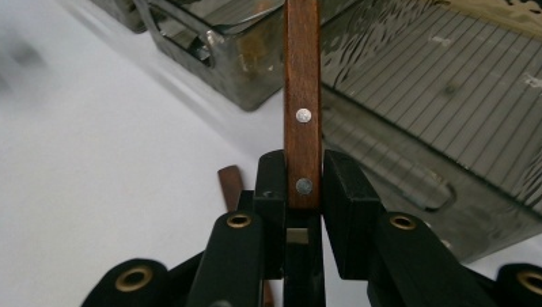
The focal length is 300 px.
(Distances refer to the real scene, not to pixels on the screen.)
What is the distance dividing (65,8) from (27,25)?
48 millimetres

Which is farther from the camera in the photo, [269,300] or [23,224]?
[23,224]

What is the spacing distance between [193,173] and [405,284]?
19.3cm

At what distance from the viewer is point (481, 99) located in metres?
0.24

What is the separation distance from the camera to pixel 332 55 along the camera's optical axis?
220mm

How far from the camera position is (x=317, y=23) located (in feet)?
0.34

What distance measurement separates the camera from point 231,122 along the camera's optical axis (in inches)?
9.86

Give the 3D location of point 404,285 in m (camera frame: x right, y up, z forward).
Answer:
(0.024, -0.024, 0.052)

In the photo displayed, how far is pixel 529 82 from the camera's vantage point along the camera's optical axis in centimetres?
24.8

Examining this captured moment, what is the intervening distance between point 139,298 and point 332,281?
14.8 cm

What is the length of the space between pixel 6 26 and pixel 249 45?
1.202 feet

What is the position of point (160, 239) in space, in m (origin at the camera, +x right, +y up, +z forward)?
(-0.075, -0.059, 0.201)

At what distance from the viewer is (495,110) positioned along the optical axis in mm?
234

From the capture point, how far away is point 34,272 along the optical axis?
196 millimetres

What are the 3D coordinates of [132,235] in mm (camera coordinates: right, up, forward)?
(-95, -57, 204)

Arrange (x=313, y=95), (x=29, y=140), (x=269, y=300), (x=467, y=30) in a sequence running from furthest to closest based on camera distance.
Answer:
(x=467, y=30), (x=29, y=140), (x=269, y=300), (x=313, y=95)

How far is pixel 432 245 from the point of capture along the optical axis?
0.06 metres

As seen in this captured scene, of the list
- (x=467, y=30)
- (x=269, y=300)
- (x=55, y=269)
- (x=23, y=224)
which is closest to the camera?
(x=269, y=300)

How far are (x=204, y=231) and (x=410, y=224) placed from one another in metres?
0.16

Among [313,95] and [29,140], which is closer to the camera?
[313,95]

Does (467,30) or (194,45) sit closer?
(194,45)

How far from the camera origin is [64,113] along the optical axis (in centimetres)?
27.6

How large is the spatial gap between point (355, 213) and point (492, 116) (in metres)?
0.23
